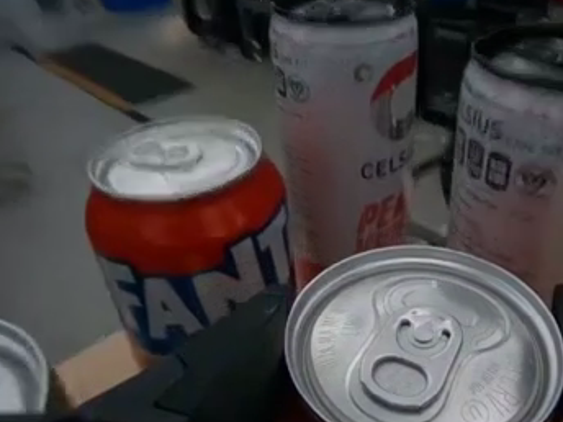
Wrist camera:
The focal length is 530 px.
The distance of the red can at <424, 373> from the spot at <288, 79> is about 13.5 cm.
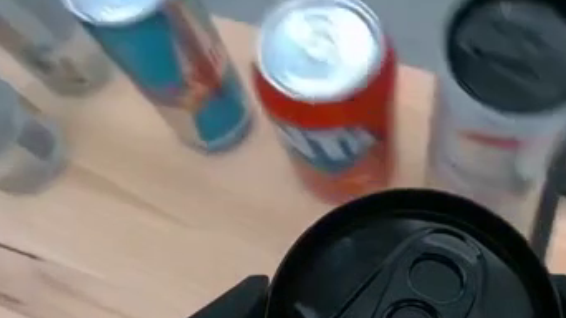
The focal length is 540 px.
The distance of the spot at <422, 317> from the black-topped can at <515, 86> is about 11.0 cm.
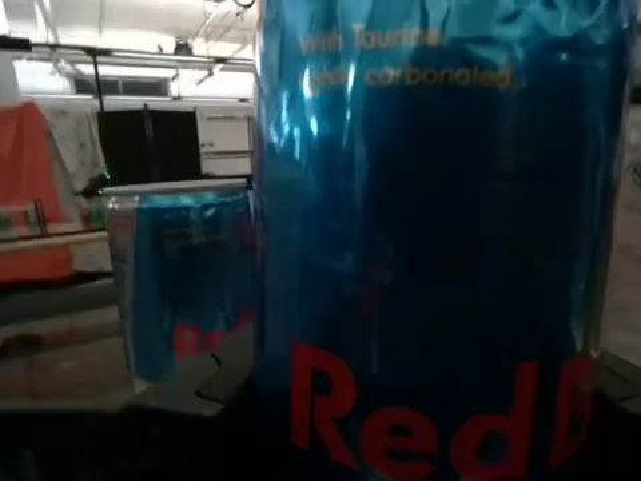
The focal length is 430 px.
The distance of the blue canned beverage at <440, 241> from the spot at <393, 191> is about 0.9 cm.
